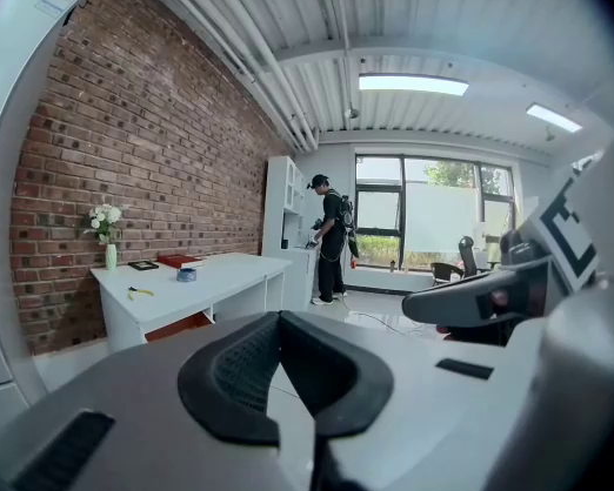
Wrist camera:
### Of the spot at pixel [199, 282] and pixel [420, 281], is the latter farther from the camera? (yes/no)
yes

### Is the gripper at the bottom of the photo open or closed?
The gripper looks partly open, with a gap between its two black fingers.

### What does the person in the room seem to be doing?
The person is standing at a white cabinet, looking down and seemingly handling something on its counter.

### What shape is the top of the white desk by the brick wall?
The desk's top is rectangular.

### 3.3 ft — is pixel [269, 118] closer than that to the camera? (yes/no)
no

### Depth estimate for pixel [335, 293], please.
9.0 ft

